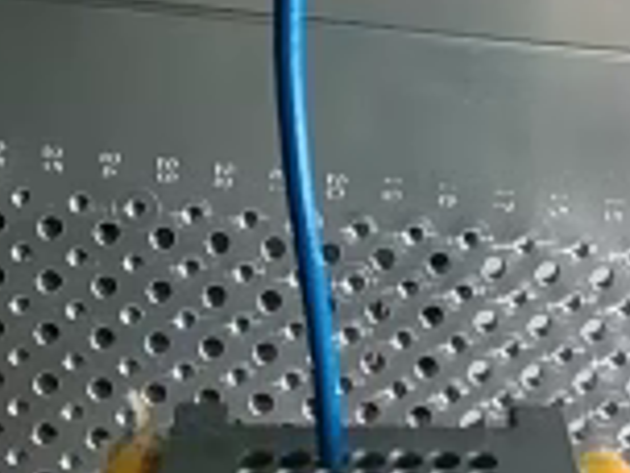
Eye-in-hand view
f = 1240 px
Prompt: Find the distance between pixel [341, 2] and the camera. Reply in plain English.
Response: About 42.7 centimeters.

Prompt: How far does the camera sit from pixel [391, 280]? Reply in plain English.
Response: About 45.1 centimeters from the camera.

Prompt: Estimate depth: pixel [267, 2]. Reply in plain English.
Response: Close to 43.5 centimeters.

Prompt: What is the distance between the camera and pixel [590, 334]? Reply in plain English.
Response: Depth: 45.7 centimeters.

Prompt: Need depth of pixel [346, 10] from the camera. Reply in plain English.
Response: About 42.8 centimeters.

Prompt: please estimate depth for pixel [399, 184]
Reply in plain English.
Response: About 44.2 centimeters.

